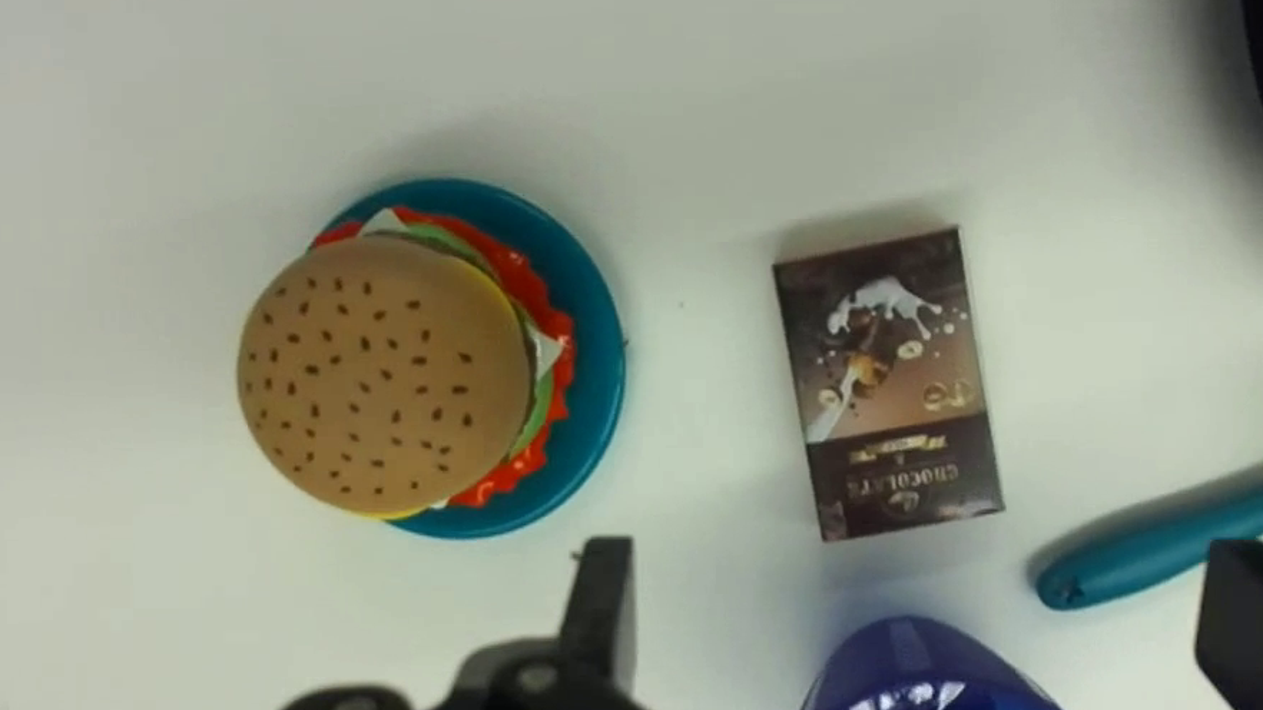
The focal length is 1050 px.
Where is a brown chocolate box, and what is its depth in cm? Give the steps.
Pixel: (891, 388)
Endpoints: (864, 245), (915, 526)
Apparent span = √((915 − 864)² + (526 − 245)²) = 286 px
Actual span ≈ 7.4 cm
Distance = focal length × actual span ÷ apparent span = 1050 × 7.4 ÷ 286 = 27.2 cm
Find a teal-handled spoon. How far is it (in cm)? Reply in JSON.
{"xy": [1180, 546], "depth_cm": 27.8}
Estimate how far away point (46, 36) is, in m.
0.29
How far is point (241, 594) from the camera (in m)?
0.32
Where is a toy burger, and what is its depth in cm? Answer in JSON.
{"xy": [383, 372], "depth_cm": 23.0}
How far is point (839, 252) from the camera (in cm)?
26.7
